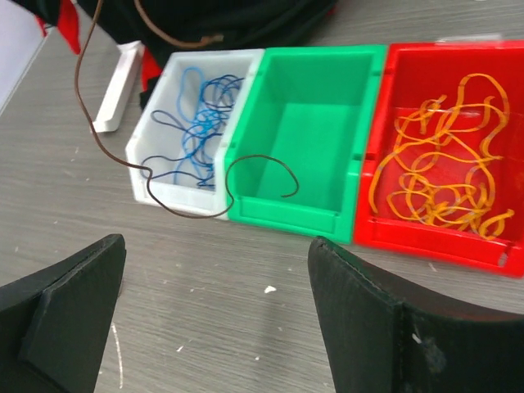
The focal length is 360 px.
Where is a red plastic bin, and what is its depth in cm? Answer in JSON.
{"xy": [426, 70], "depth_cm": 32.0}
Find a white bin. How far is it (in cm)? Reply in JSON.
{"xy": [156, 138], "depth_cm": 41.2}
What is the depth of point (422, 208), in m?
0.31
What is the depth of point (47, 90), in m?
0.64
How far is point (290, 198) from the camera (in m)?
0.37
